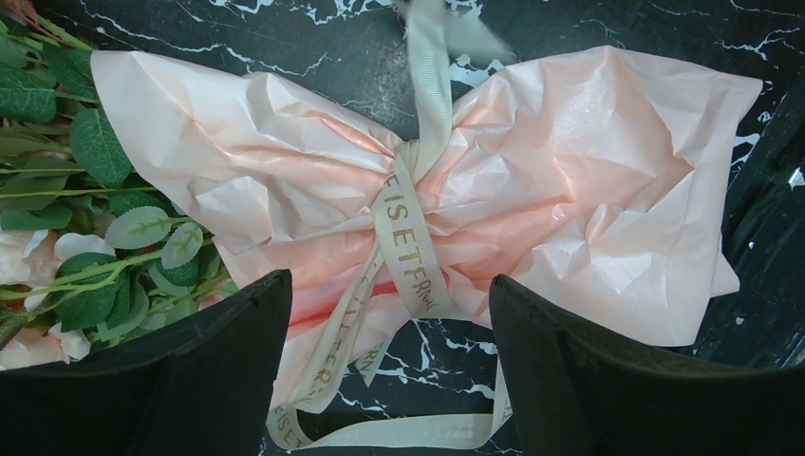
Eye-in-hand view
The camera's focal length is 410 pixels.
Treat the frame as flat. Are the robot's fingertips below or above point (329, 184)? The robot's fingertips appear below point (329, 184) in the frame.
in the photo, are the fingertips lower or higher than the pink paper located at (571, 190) In the photo, the fingertips appear lower than the pink paper located at (571, 190).
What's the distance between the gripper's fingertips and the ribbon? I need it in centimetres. Close to 17.7 cm.
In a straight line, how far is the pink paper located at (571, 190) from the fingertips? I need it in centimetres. Looks like 13.1 cm.
